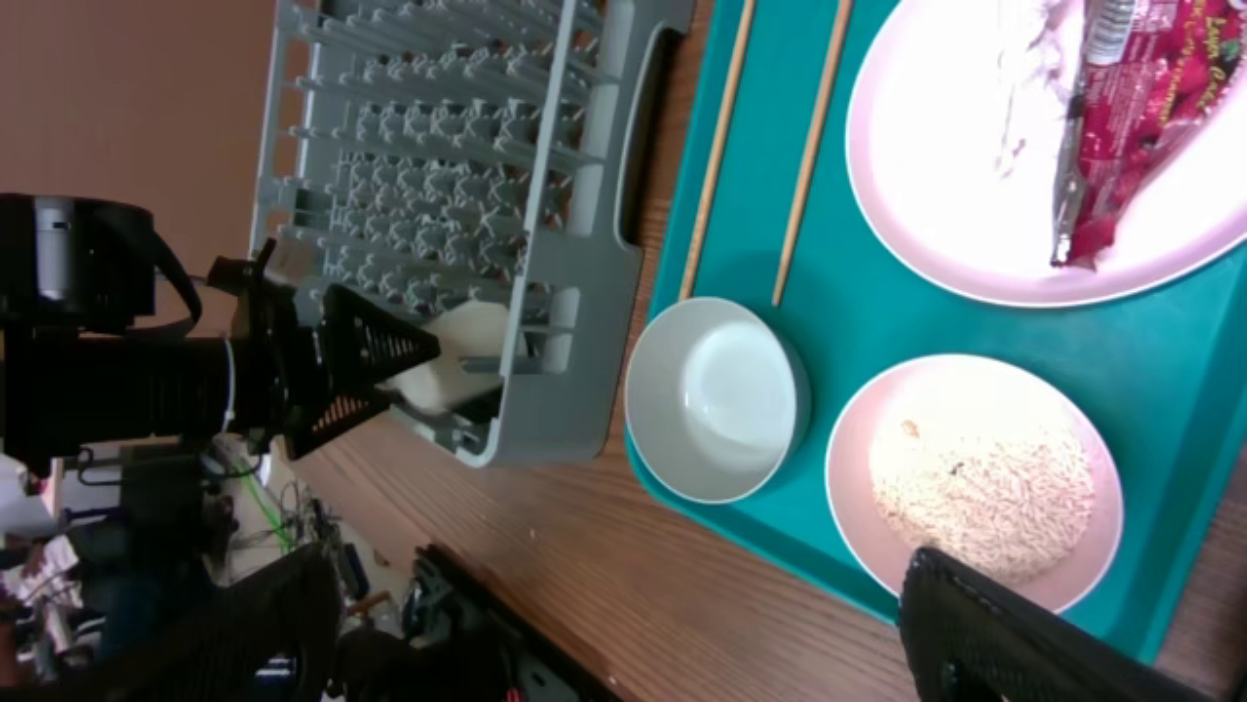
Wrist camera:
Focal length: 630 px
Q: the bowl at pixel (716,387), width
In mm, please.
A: Around 117 millimetres
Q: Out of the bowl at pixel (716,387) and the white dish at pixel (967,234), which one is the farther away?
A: The bowl
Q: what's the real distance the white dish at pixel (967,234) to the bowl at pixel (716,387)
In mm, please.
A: Around 170 millimetres
